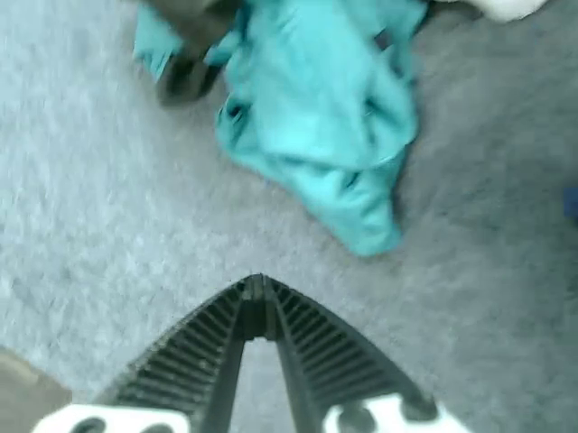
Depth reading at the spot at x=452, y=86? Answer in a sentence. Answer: The distance between the camera and the spot at x=452, y=86 comes out to 258 mm.
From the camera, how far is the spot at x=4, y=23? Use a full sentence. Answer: From the lens, the spot at x=4, y=23 is about 315 mm away.
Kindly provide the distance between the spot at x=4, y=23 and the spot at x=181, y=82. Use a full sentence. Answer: A string stretched from the spot at x=4, y=23 to the spot at x=181, y=82 would measure 165 mm.
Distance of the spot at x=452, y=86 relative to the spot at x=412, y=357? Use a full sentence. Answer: Going straight from the spot at x=412, y=357 to the spot at x=452, y=86 covers 176 mm.
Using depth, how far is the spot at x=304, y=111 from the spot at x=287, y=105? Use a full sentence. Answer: The direct distance between the spot at x=304, y=111 and the spot at x=287, y=105 works out to 11 mm.
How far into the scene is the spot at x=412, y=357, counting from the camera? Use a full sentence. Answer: As far as I can tell, the spot at x=412, y=357 is 267 mm from the camera.
